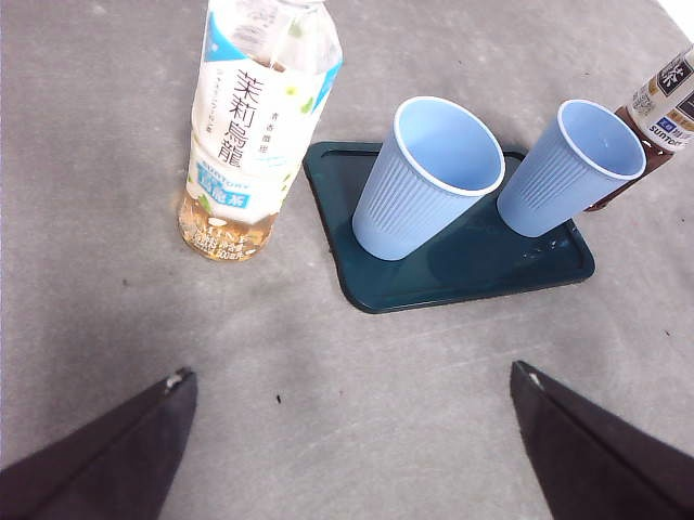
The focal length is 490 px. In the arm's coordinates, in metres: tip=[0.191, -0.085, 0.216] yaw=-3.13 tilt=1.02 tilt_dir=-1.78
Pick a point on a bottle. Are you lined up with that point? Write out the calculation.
Bottle: at (271, 60)
Where the gripper would land if lowered straight down: (243, 511)
Gap right in the picture ≈ -0.032 m (as if seen from straight overhead; perspective puts the point's pixel right of the landing spot)
Gap up in the picture ≈ 0.150 m
Picture right, in the arm's axes = (cos(yaw), sin(yaw)) = (cos(-3.13), sin(-3.13)) = (-1.000, -0.012)
Picture up, in the arm's axes = (-sin(yaw), cos(yaw)) = (0.012, -1.000)
Move = gap right × picture right + gap up × picture up = -0.032 × (-1.000, -0.012) + 0.150 × (0.012, -1.000) = (0.034, -0.150) m
Target = tip + move = (0.191, -0.085) + (0.034, -0.150) = (0.225, -0.235) m
Length of the move = √(0.034² + (-0.150)²) = 0.154 m
Lined up (within 0.02 m)? 0.154 ≥ 0.02, so no
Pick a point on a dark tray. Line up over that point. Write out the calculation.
Dark tray: at (478, 259)
Where the gripper would land if lowered straight down: (243, 511)
Gap right in the picture ≈ 0.179 m
Gap up in the picture ≈ 0.206 m
Picture right, in the arm's axes = (cos(yaw), sin(yaw)) = (cos(-3.13), sin(-3.13)) = (-1.000, -0.012)
Picture up, in the arm's axes = (-sin(yaw), cos(yaw)) = (0.012, -1.000)
Move = gap right × picture right + gap up × picture up = 0.179 × (-1.000, -0.012) + 0.206 × (0.012, -1.000) = (-0.177, -0.208) m
Target = tip + move = (0.191, -0.085) + (-0.177, -0.208) = (0.014, -0.293) m
Length of the move = √((-0.177)² + (-0.208)²) = 0.273 m
Lined up before moving (within 0.02 m)? 0.273 ≥ 0.02, so no
